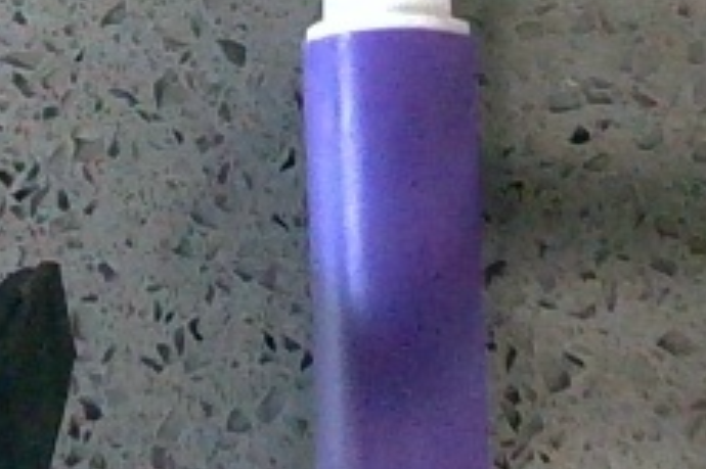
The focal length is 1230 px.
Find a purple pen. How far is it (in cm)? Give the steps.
Location: (391, 65)
Opposite edges: (316, 377), (485, 372)
Size in the image = sqrt((485 - 316)^2 + (377 - 372)^2) = 169 px
Physical size: about 1.5 cm
Depth = focal length * physical size / size in the image = 1230 * 1.5 / 169 = 10.9 cm
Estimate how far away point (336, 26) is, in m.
0.107
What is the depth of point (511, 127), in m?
0.118
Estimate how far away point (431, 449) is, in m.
0.106
